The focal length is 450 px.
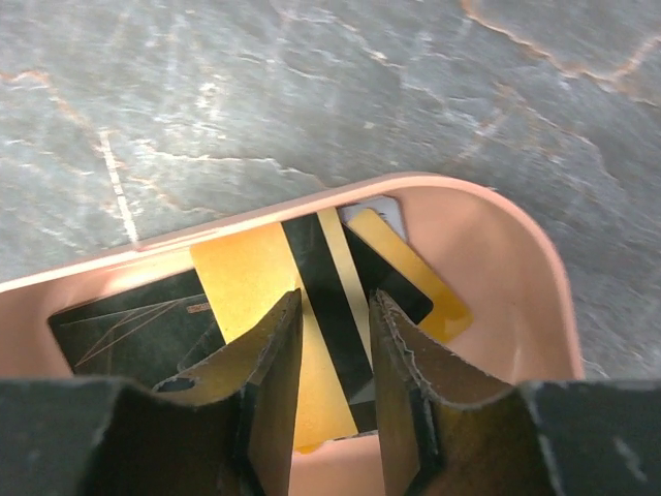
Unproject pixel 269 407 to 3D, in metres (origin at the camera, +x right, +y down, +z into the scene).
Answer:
(-0.011, 0.028, 0.078)

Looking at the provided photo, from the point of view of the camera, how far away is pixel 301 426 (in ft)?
0.530

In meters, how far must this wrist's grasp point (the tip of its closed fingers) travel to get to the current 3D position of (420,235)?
0.037

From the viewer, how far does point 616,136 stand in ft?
0.455

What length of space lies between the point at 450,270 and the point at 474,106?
54 mm

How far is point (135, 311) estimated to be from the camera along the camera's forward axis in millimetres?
167

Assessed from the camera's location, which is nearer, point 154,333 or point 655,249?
point 655,249

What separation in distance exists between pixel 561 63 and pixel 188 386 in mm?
139

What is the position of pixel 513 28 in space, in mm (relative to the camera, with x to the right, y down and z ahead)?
(57, -68, 136)

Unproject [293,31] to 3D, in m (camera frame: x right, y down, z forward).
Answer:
(-0.012, -0.071, 0.146)

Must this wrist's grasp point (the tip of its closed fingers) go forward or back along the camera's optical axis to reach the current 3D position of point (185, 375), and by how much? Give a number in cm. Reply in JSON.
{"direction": "back", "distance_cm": 6.9}

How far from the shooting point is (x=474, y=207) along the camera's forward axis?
0.147 meters

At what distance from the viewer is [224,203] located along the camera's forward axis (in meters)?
0.162

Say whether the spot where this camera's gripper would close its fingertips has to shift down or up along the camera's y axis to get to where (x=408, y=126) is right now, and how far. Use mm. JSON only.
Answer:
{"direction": "up", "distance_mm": 57}

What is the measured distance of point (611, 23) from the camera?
0.433ft

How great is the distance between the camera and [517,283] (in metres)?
0.146

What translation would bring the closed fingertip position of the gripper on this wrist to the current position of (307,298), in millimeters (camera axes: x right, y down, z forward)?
(-9, 0, 5)

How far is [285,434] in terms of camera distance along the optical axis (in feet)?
0.325

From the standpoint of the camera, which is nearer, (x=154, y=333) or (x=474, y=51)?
(x=474, y=51)

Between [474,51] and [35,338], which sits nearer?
[474,51]

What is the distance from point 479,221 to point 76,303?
149 mm

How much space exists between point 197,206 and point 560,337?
0.424ft

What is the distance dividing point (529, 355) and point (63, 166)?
0.182 m

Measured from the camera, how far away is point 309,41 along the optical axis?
0.146m

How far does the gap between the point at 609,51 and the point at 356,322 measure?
0.384ft
